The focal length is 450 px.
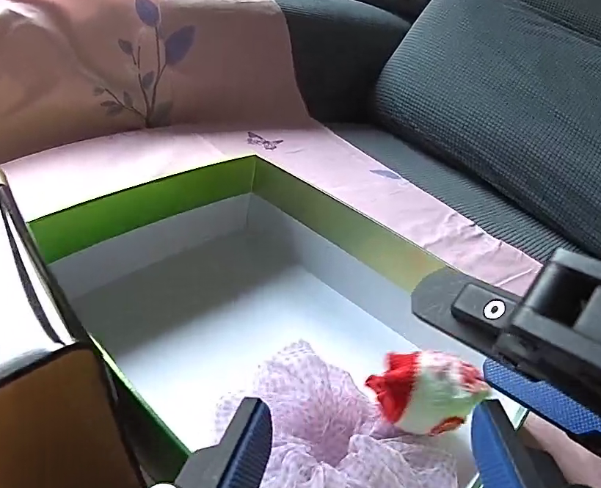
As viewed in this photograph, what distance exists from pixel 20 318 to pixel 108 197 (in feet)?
0.551

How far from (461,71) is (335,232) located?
506 mm

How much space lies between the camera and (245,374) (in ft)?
0.827

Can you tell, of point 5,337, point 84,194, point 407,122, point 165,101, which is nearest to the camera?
point 5,337

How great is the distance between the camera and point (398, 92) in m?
0.731

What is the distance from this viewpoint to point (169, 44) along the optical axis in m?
0.531

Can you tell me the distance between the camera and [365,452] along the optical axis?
0.181 meters

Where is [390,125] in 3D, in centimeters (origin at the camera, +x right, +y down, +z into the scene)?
(15.0, -20.7, 75.4)

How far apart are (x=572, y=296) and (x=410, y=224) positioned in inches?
16.35

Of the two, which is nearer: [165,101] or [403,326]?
[403,326]

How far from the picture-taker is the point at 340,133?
2.270 ft

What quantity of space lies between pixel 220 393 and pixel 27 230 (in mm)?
137

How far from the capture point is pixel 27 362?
0.099 metres

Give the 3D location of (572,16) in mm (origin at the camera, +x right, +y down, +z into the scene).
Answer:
(467, -437, 637)

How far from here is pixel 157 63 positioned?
0.530 m

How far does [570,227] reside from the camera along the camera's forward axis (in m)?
0.559

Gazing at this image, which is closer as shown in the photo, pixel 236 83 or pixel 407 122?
pixel 236 83

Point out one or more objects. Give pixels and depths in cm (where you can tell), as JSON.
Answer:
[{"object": "lilac checked mesh scrunchie", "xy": [354, 476]}, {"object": "grey sofa cushion", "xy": [566, 109], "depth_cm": 56.8}, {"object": "pink floral sheet", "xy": [9, 58]}, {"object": "green box", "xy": [155, 212], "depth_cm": 30.1}]
